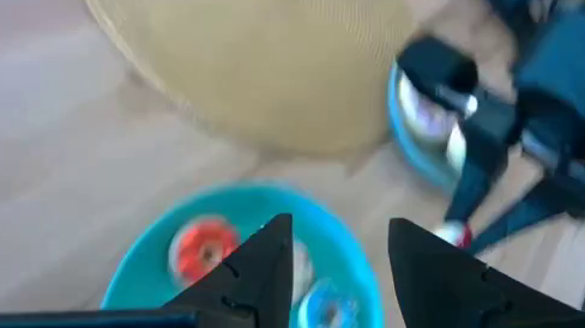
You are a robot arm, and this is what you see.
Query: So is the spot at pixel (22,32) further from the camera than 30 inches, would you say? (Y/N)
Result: N.
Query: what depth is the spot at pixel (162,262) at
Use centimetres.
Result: Approx. 25.6 centimetres.
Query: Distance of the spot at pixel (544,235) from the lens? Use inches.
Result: Approx. 18.4 inches.
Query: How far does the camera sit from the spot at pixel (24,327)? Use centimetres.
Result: Approx. 3.6 centimetres.
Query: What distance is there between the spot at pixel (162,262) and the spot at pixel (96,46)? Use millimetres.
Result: Approx. 168 millimetres.
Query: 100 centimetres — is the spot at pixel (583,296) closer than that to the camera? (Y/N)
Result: Y.
